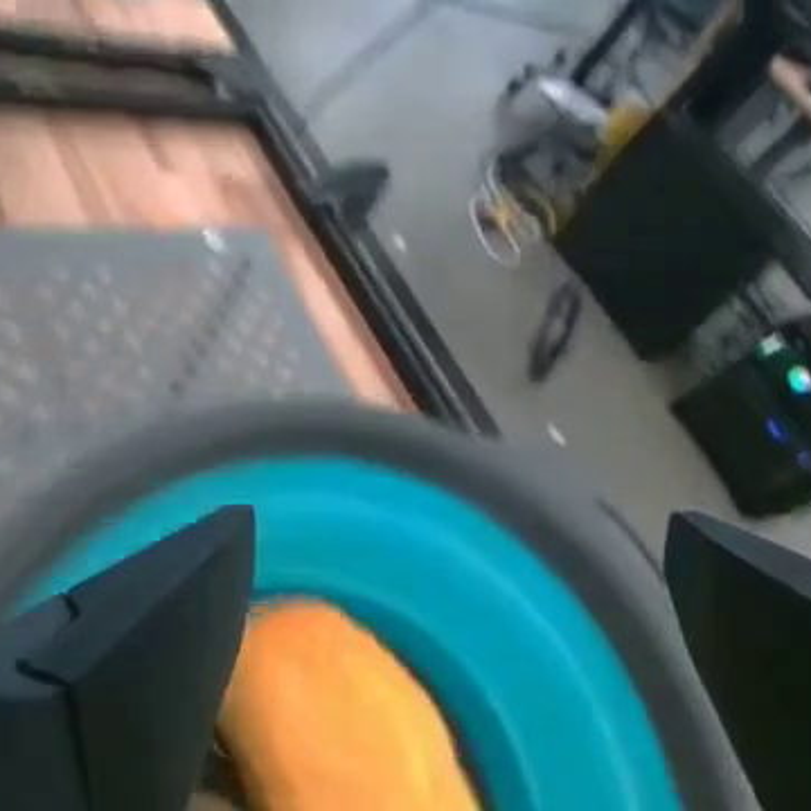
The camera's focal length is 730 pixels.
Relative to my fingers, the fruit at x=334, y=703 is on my left.
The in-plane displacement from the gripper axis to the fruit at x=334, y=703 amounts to 0.029m to the left and 0.077m down.
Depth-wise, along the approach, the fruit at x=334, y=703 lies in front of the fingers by 0.049m.
